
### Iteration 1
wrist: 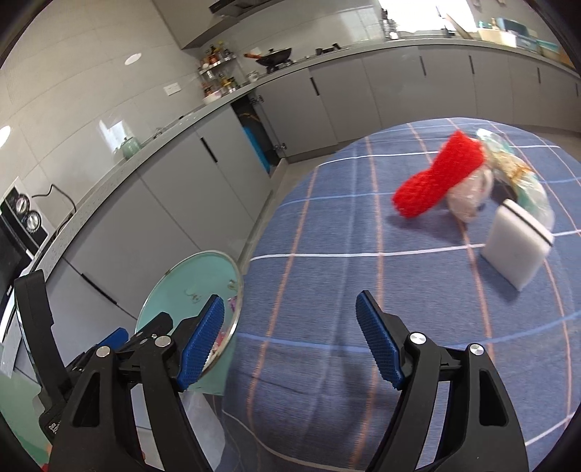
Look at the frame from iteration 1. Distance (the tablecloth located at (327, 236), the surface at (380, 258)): 0.063 m.

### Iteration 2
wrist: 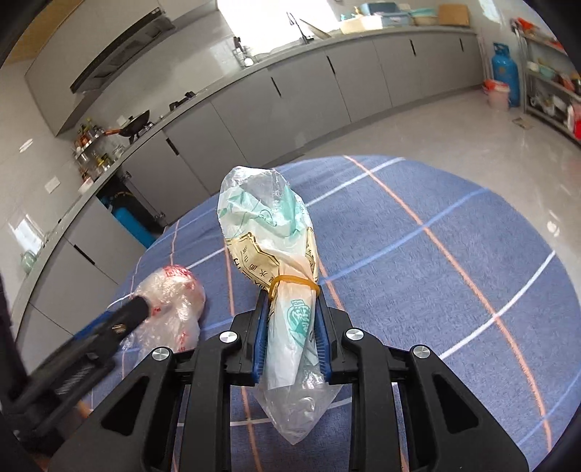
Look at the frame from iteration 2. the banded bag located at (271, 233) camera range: 0.118 m.

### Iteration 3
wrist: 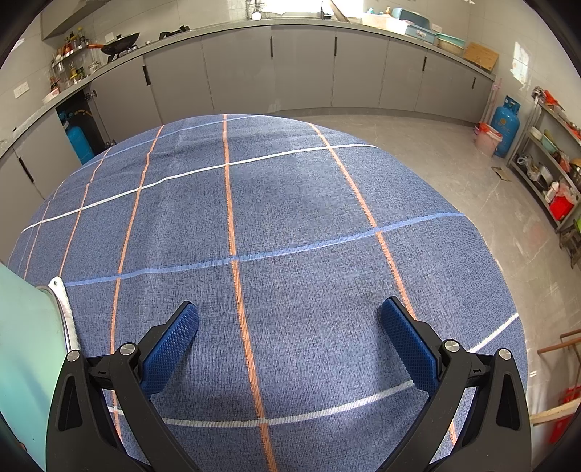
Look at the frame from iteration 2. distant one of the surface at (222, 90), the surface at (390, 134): The surface at (390, 134).
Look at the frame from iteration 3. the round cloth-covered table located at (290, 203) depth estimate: 0.149 m.
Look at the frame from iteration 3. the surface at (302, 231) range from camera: 0.135 m.
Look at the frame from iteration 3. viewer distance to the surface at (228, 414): 0.078 m.
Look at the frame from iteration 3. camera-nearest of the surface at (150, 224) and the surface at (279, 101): The surface at (150, 224).
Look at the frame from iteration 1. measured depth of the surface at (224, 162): 1.078 m.
